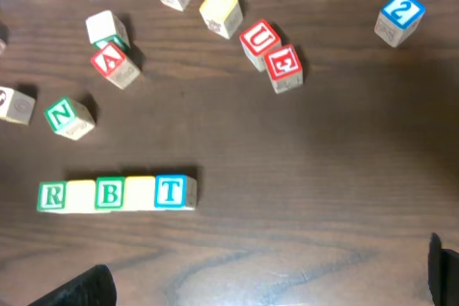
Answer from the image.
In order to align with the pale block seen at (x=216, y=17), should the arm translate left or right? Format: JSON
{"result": "left"}

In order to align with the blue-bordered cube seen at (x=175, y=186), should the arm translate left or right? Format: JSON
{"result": "left"}

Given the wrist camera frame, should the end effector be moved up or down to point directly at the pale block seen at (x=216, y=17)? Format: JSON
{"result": "up"}

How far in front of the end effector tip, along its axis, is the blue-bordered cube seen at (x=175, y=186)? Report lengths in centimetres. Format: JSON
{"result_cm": 18.1}

